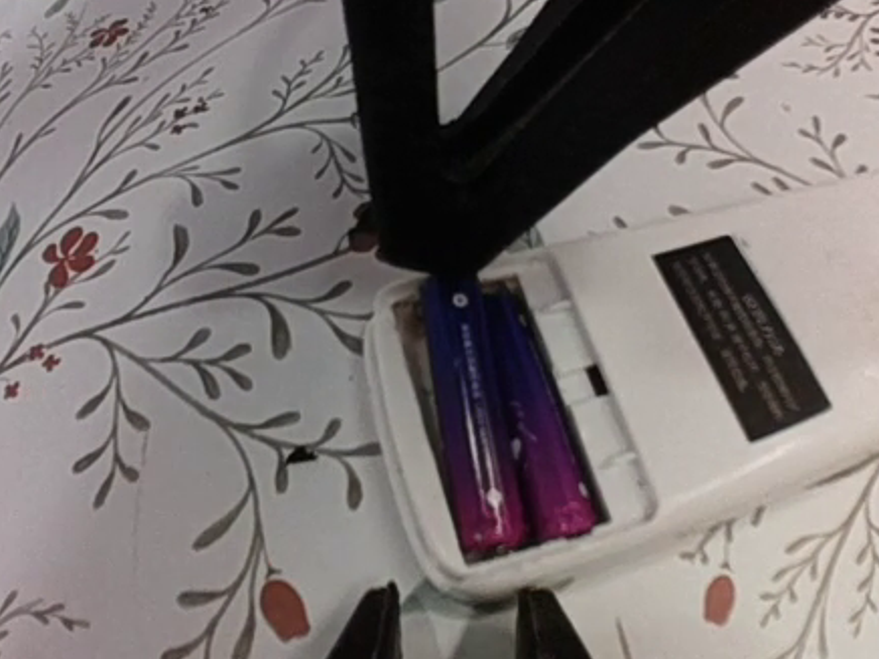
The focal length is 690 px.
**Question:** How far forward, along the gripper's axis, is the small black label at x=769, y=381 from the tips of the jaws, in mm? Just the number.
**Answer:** 22

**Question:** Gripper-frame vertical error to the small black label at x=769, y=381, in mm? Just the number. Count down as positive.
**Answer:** -27

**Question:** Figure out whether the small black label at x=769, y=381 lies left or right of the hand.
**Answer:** right

